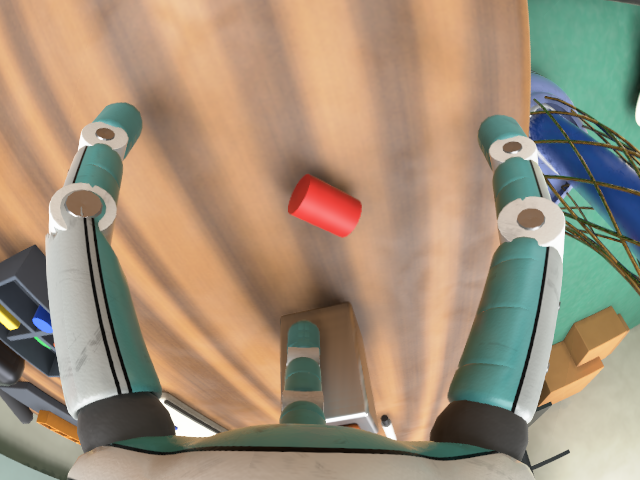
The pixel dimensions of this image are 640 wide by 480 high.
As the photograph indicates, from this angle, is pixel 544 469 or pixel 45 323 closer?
pixel 45 323

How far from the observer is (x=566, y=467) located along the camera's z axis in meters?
2.018

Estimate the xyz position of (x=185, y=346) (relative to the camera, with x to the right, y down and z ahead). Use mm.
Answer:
(-109, 86, 244)

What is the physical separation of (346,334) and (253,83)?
14.8 centimetres

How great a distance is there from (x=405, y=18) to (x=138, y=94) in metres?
0.115

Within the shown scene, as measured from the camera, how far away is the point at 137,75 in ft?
0.367

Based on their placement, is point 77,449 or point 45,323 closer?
point 45,323

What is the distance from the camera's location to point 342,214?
0.480ft

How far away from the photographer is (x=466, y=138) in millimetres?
144

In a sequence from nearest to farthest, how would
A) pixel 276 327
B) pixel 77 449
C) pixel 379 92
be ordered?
1. pixel 379 92
2. pixel 276 327
3. pixel 77 449

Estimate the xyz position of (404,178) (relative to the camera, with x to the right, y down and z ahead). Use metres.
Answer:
(0.042, -0.030, 0.158)

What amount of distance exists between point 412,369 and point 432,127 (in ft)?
0.799

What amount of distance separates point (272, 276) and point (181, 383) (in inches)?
7.48

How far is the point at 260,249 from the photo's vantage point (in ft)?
0.594

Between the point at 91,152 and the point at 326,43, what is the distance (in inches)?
3.65

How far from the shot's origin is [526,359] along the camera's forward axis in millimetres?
49

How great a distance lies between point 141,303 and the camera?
20.6cm

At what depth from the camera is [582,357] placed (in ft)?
6.646

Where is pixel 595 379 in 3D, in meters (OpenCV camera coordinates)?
(3.010, 1.524, 2.502)

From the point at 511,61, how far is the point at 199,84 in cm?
13.8

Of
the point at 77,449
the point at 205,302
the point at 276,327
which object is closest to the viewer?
the point at 205,302

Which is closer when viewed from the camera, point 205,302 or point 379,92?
point 379,92

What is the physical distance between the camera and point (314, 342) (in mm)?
172
